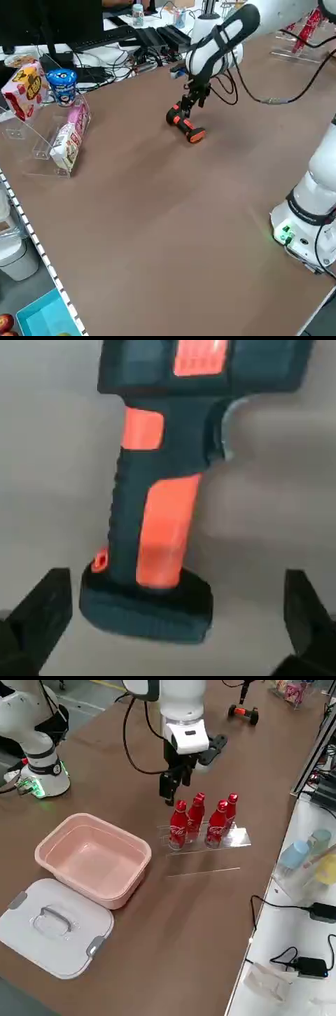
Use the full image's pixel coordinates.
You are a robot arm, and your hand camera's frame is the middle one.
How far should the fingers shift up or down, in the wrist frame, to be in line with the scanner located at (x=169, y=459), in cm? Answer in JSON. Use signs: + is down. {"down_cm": -4.5}
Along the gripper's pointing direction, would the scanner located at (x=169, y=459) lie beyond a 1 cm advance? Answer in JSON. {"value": true}
